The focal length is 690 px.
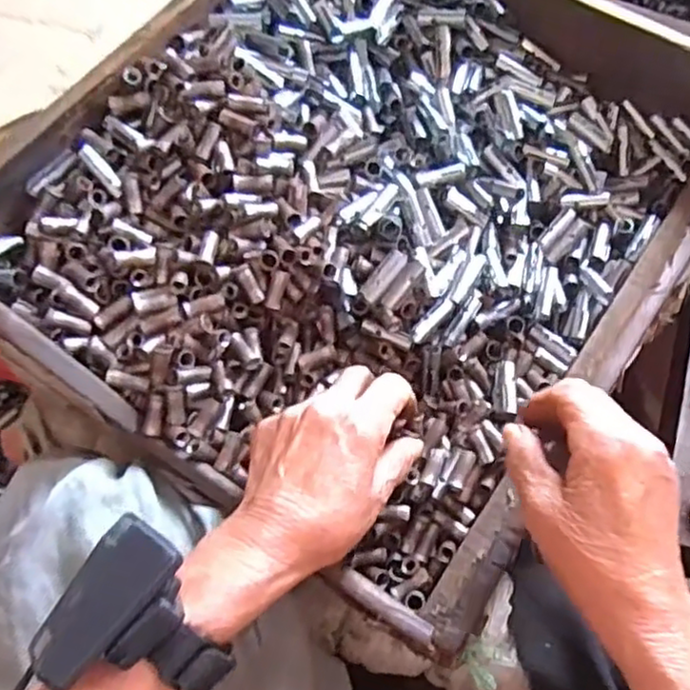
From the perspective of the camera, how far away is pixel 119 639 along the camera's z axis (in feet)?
0.986

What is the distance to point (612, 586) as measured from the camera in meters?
0.289

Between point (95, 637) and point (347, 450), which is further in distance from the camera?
point (347, 450)

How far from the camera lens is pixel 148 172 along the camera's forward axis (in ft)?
1.566

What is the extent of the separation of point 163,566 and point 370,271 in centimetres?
23.6

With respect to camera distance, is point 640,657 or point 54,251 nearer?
point 640,657

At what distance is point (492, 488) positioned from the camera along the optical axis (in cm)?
42.2

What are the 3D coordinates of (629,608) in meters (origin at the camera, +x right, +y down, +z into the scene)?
(0.126, 0.117, 0.284)

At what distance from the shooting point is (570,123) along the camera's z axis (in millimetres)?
505

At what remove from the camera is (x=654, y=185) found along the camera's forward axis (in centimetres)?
51.6

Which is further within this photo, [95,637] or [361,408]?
[361,408]

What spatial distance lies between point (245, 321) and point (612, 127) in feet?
1.031

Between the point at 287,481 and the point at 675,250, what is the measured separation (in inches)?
12.24

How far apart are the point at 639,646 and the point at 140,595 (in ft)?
0.715

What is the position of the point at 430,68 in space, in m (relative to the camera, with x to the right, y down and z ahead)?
(0.069, -0.213, 0.541)

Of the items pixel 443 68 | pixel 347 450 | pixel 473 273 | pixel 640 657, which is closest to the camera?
pixel 640 657

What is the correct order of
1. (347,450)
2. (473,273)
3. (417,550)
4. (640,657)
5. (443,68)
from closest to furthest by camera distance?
(640,657) < (347,450) < (417,550) < (473,273) < (443,68)

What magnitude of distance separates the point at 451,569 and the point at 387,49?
397mm

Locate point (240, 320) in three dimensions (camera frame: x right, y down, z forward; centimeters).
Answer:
(-6.5, -1.5, 45.7)

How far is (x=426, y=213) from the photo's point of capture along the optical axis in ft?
1.594

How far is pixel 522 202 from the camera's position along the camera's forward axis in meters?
0.492

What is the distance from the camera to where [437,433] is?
43.7cm

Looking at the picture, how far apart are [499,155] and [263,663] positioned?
37.7 centimetres
